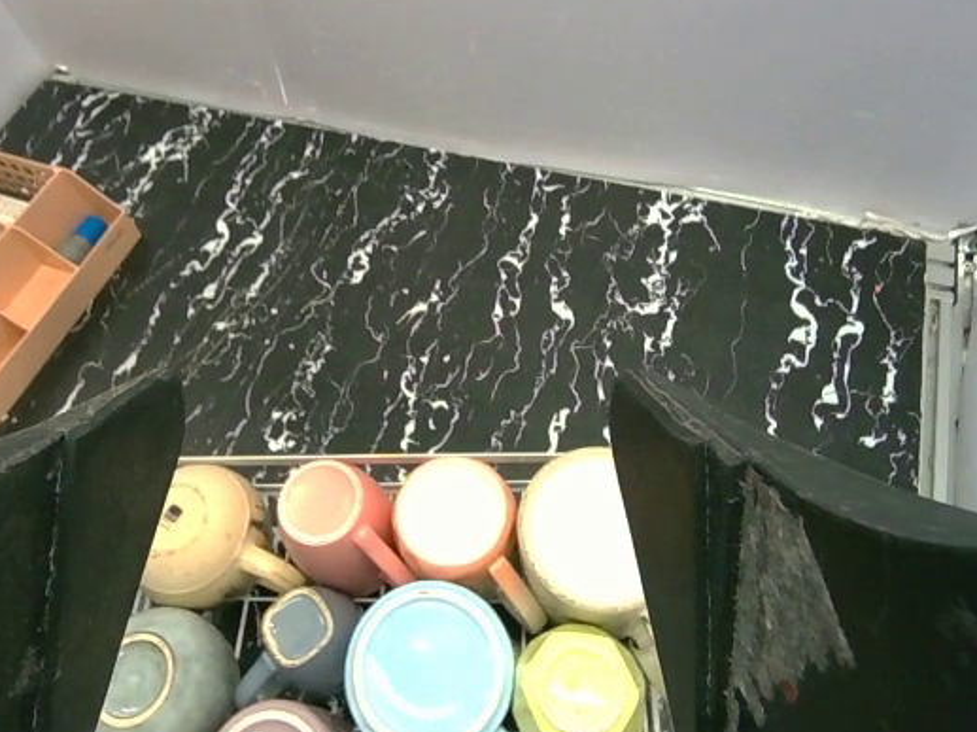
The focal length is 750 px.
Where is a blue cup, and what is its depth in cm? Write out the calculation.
Location: (429, 668)
Edge pixels: (346, 662), (514, 662)
Size in pixels = 514 - 346 = 168 px
Actual size ≈ 10.1 cm
Depth = focal length × actual size / size in pixels = 750 × 10.1 / 168 = 45.1 cm
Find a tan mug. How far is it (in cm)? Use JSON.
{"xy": [577, 547], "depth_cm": 44.3}
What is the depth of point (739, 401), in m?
0.65
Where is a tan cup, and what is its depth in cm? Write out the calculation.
Location: (212, 551)
Edge pixels: (201, 467), (227, 598)
Size in pixels = √((227 - 201)² + (598 - 467)²) = 134 px
Actual size ≈ 9.2 cm
Depth = focal length × actual size / size in pixels = 750 × 9.2 / 134 = 51.5 cm
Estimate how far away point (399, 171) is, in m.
0.85
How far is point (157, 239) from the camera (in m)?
0.84
